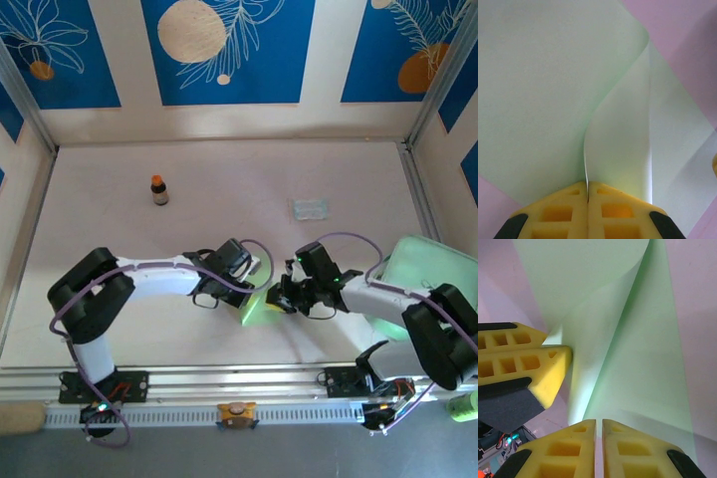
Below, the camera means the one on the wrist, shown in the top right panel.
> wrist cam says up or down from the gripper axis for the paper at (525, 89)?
Up
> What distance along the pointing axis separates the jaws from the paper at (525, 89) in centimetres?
1.1 cm
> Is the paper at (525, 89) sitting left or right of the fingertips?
Left
